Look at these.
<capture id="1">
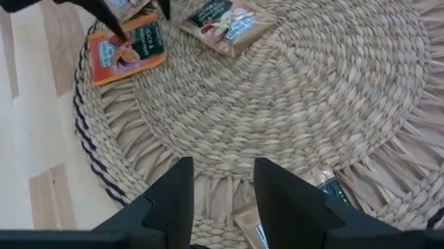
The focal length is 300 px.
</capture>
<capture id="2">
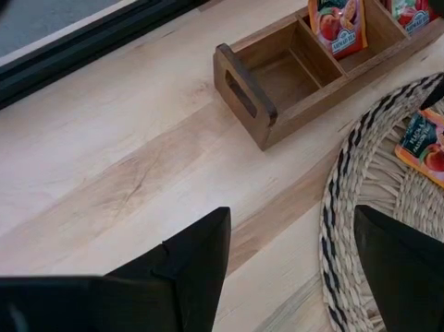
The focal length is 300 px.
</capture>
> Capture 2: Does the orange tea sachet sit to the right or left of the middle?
right
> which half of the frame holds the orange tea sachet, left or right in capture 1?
left
